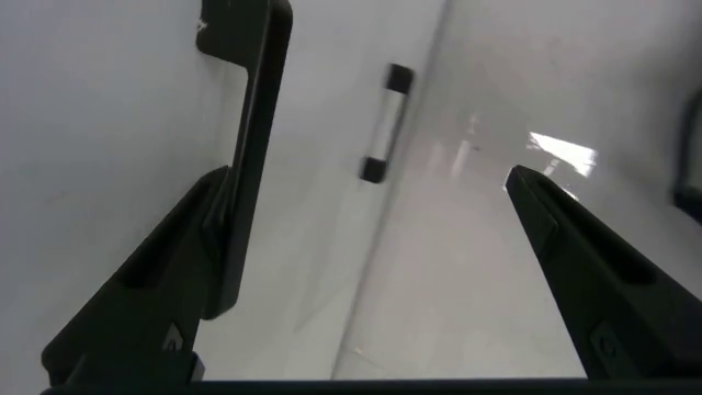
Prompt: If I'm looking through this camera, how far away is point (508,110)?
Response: About 18.5 inches.

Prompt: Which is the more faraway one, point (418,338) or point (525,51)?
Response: Point (418,338).

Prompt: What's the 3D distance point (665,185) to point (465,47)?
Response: About 11.4 inches.

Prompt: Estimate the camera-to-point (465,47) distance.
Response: About 18.5 inches.

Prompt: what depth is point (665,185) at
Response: About 16.6 inches.

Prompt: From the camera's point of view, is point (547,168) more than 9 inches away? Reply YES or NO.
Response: YES.

